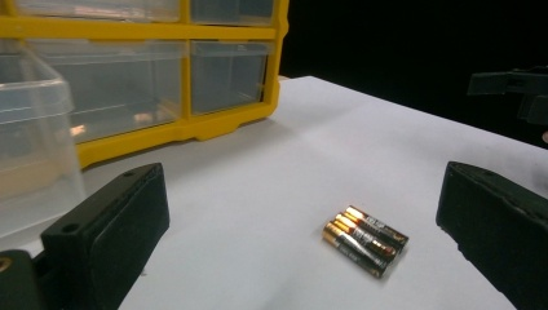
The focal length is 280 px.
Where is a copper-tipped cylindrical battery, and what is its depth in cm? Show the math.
Position in the image: (366, 239)
Opposite edges: (335, 218), (393, 256)
Apparent span = sqrt((393 - 335)**2 + (256 - 218)**2) = 69 px
Actual span ~ 4.7 cm
Distance = focal length * actual span / apparent span = 280 * 4.7 / 69 = 19.1 cm
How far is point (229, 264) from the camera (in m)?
0.178
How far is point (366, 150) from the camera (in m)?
0.351
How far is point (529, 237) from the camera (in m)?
0.061
